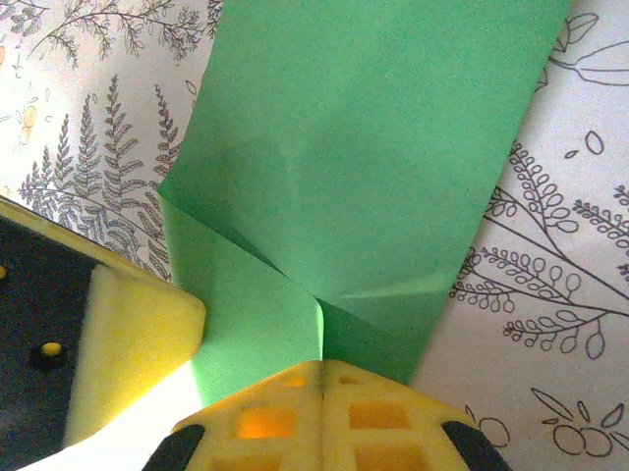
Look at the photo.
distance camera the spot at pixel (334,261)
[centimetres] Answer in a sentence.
Looking through the camera, the spot at pixel (334,261) is about 9.5 cm away.
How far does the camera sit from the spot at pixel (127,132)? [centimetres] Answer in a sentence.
The scene depth at the spot at pixel (127,132) is 14.6 cm.
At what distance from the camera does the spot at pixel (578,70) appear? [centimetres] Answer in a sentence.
The spot at pixel (578,70) has a depth from the camera of 7.2 cm.
